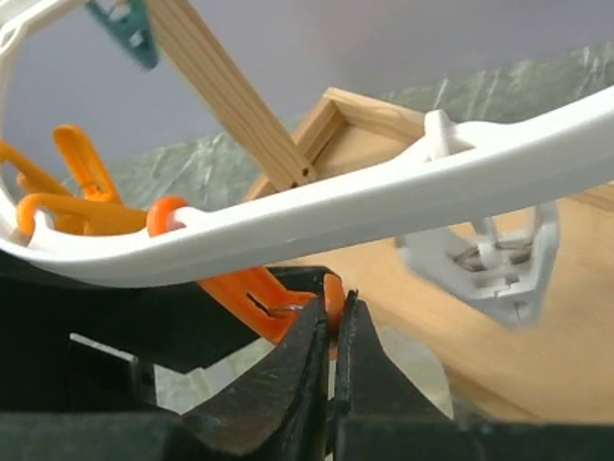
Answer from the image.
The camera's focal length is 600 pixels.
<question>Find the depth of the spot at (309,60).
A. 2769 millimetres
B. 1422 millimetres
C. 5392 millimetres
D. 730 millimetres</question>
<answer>D. 730 millimetres</answer>
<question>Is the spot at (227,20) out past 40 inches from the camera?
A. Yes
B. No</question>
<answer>B. No</answer>
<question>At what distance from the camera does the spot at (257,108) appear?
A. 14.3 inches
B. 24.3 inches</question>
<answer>B. 24.3 inches</answer>
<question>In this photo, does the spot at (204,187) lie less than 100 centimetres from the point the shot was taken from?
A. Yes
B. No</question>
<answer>A. Yes</answer>
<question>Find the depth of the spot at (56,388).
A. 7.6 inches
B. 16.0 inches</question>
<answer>A. 7.6 inches</answer>
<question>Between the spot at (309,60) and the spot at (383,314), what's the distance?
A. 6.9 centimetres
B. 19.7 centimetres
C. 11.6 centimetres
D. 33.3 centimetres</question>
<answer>D. 33.3 centimetres</answer>
